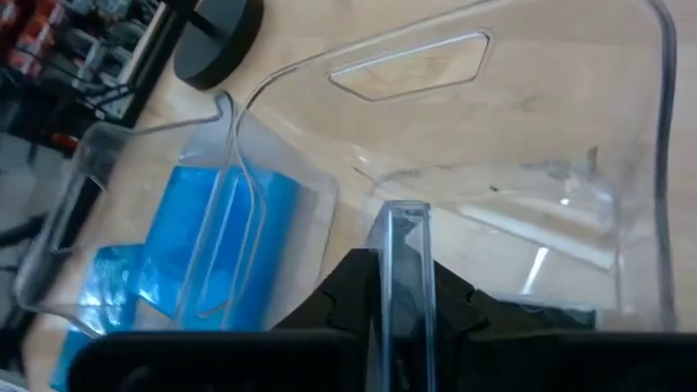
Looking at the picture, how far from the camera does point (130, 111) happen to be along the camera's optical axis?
1.597 feet

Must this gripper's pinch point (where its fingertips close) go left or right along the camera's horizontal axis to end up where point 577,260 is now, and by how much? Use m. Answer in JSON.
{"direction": "right", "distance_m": 0.094}

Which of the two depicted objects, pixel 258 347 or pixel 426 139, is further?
pixel 426 139

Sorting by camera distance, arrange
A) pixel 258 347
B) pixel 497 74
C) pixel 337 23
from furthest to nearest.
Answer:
1. pixel 337 23
2. pixel 497 74
3. pixel 258 347

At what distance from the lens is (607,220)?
159 mm

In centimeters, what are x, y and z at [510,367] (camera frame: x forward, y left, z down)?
(4.5, -2.1, 2.2)

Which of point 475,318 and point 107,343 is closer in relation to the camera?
point 107,343

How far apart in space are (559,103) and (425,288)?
0.161m

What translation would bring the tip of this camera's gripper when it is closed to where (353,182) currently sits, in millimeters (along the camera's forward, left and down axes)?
(135, 8, -30)

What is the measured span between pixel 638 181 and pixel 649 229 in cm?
2.2

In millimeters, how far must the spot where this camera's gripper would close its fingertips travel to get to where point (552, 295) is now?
101

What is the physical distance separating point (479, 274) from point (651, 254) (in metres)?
0.071

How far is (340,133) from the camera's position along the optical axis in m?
0.265

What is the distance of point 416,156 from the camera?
0.223 metres

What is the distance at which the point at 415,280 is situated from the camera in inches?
2.97

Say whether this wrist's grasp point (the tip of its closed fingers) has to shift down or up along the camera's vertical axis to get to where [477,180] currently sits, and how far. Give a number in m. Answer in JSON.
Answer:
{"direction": "up", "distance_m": 0.029}

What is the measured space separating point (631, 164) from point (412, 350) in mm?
155

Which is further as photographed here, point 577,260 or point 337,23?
point 337,23

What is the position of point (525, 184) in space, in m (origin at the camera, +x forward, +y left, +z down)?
(0.183, -0.092, -0.007)

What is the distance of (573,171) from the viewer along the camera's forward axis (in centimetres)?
17.3

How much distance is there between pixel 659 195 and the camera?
152mm

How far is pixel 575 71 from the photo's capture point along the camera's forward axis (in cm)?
18.6

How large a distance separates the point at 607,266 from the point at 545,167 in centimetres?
5.5

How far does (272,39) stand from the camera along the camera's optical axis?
349 millimetres

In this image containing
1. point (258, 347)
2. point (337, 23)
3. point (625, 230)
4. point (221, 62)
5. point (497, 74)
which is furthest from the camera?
point (221, 62)

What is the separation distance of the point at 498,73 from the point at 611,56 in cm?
5.5

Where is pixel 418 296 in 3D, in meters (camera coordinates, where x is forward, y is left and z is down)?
(0.074, -0.014, 0.021)
